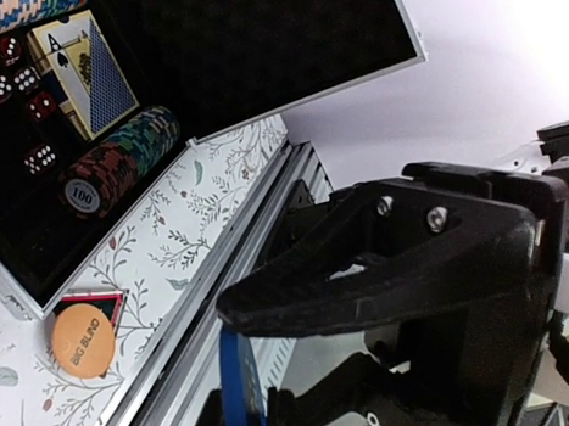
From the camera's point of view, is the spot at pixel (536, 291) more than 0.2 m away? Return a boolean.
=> False
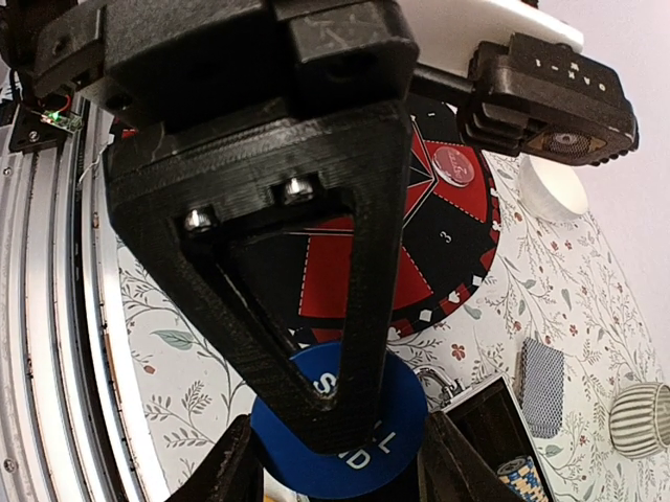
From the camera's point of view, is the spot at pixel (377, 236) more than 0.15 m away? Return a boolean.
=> False
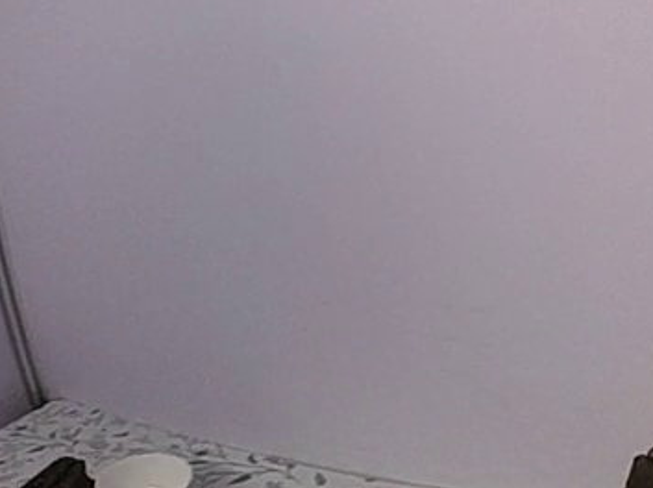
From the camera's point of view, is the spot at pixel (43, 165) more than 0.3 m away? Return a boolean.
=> True
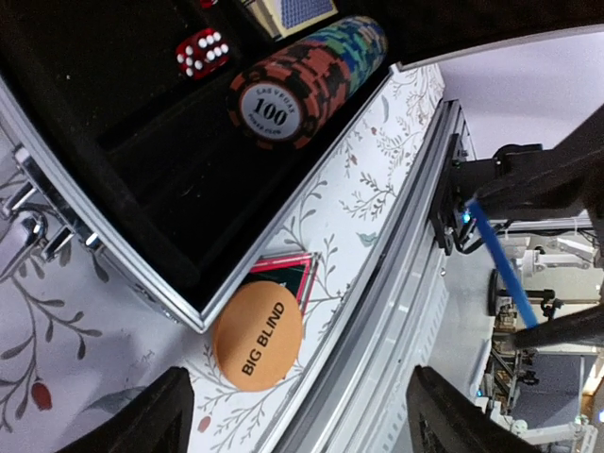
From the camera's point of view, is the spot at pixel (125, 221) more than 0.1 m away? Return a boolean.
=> False
